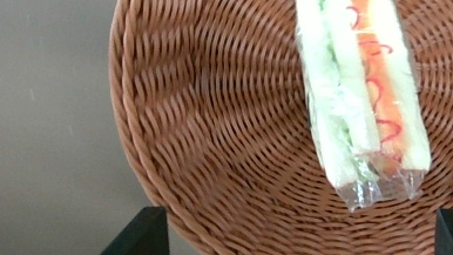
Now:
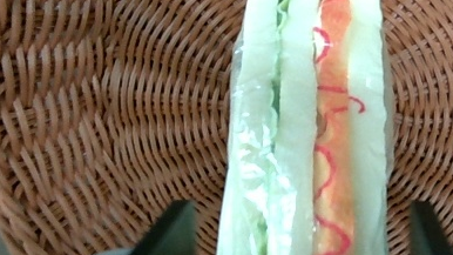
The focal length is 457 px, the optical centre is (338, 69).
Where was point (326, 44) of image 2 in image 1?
[358, 14]
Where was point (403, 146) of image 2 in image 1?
[426, 86]
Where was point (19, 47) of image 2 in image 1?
[143, 69]
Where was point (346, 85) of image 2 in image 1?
[376, 37]
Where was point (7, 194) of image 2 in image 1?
[155, 173]
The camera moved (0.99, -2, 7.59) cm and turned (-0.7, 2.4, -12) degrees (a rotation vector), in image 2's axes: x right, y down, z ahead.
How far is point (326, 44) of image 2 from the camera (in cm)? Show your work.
Same point in image 1: (358, 14)
Lens distortion: small
With the camera's turn undone = (358, 14) rotated by (0.7, -2.4, 12) degrees = (351, 12)
Disparity in y = 12 - 44 = -32 px
Pixels from centre = 12 - 69 = -57 px
Depth = (focal length · move down - pixels from centre · move ahead) / disparity = (457 · (-2) - (-57) · 7.59) / (-32) = (-914 - (-432.63)) / (-32) = -481.37 / (-32) = 15.0 cm
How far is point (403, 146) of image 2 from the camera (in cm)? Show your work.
Same point in image 1: (426, 86)
Lens distortion: small
With the camera's turn undone = (426, 86) rotated by (0.7, -2.4, 12) degrees = (402, 96)
Disparity in y = 96 - 146 = -50 px
Pixels from centre = 96 - 69 = 27 px
Depth = (focal length · move down - pixels from centre · move ahead) / disparity = (457 · (-2) - 27 · 7.59) / (-50) = (-914 - 204.93) / (-50) = -1118.93 / (-50) = 22.4 cm
